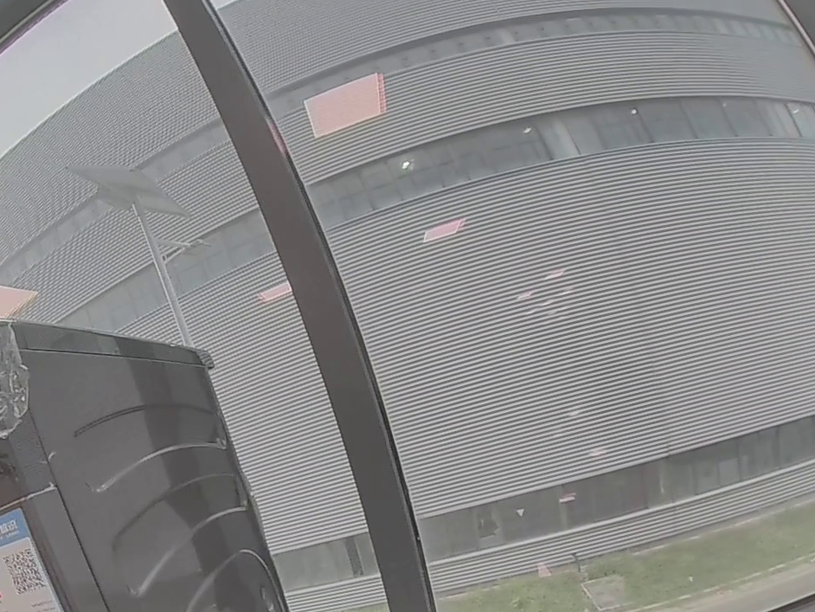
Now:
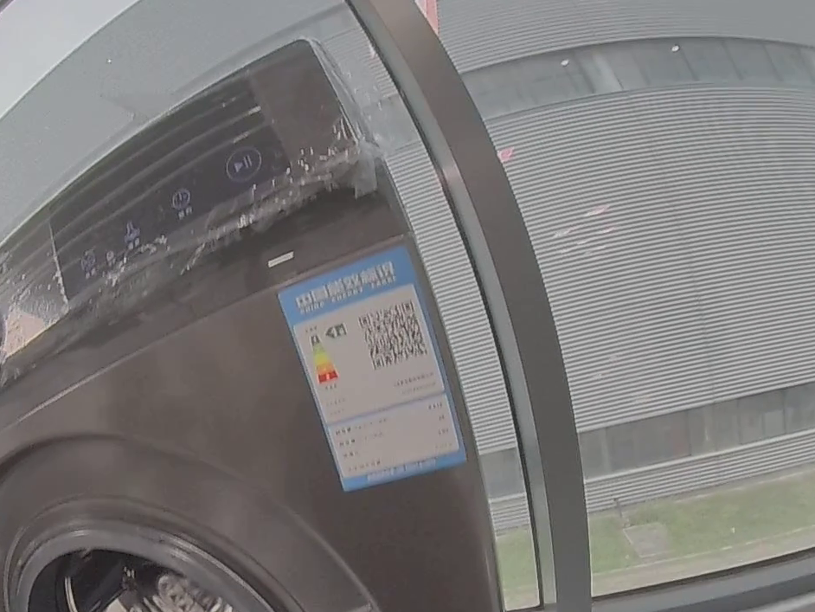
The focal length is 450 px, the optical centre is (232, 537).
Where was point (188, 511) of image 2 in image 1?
out of view
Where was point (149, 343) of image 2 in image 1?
out of view
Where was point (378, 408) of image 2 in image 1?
out of view
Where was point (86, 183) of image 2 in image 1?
out of view
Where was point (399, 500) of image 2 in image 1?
out of view
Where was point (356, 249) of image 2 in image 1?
out of view
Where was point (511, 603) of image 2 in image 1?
out of view
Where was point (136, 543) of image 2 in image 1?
out of view
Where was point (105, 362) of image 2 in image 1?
out of view
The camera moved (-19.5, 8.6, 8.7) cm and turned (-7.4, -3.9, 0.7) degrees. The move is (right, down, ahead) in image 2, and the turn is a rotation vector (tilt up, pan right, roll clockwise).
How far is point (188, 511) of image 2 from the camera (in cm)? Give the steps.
Match in image 1: out of view, so can't triangulate
Estimated depth ≈ 30.3 cm
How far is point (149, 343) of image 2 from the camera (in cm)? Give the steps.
Match in image 1: out of view, so can't triangulate
Estimated depth ≈ 24.8 cm
